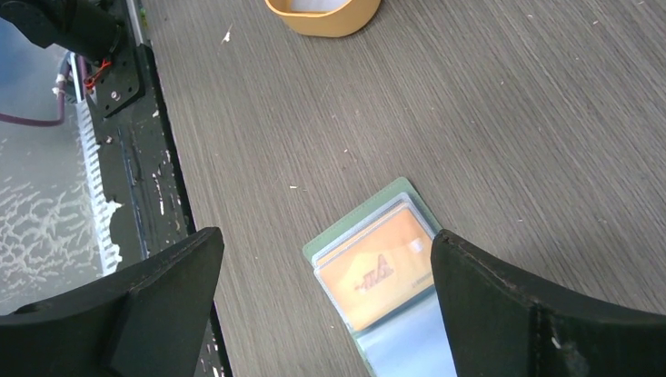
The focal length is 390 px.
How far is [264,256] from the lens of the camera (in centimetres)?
35.0

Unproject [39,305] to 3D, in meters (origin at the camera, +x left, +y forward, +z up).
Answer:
(0.058, 0.077, -0.023)

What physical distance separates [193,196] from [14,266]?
30.2cm

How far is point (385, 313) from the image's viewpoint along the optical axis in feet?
0.933

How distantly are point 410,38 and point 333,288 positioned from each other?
8.40 inches

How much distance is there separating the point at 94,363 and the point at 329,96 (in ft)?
1.004

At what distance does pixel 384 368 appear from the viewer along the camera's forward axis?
28.1 cm

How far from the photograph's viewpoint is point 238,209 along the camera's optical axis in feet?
1.220

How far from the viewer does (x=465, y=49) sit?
0.307m

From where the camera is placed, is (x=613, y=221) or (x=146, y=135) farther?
(x=146, y=135)

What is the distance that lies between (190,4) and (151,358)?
45.8cm

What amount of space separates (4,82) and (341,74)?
1.875 ft

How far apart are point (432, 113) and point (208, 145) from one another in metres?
0.225

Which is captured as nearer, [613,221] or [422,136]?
[613,221]

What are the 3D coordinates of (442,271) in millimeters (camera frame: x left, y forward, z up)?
(-38, 136, -29)

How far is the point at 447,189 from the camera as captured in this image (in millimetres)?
294

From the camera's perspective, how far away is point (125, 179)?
0.439 meters

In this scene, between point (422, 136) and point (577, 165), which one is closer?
point (577, 165)

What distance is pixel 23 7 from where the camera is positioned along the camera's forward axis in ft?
1.226

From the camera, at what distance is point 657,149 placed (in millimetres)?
244

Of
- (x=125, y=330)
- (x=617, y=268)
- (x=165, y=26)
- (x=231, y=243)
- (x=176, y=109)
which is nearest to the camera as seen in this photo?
(x=125, y=330)

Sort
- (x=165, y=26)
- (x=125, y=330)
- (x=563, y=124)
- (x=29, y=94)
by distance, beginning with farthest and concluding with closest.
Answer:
(x=29, y=94)
(x=165, y=26)
(x=563, y=124)
(x=125, y=330)

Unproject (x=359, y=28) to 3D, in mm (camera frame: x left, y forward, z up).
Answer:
(-23, 341, 139)
